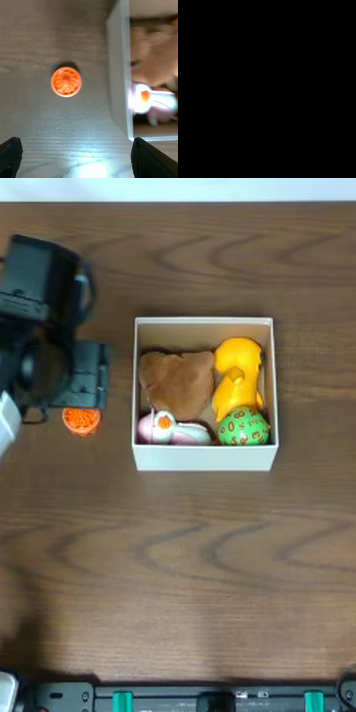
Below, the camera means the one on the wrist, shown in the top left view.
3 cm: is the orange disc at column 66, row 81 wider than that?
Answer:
Yes.
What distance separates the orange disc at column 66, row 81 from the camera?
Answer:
The orange disc at column 66, row 81 sits about 275 mm away.
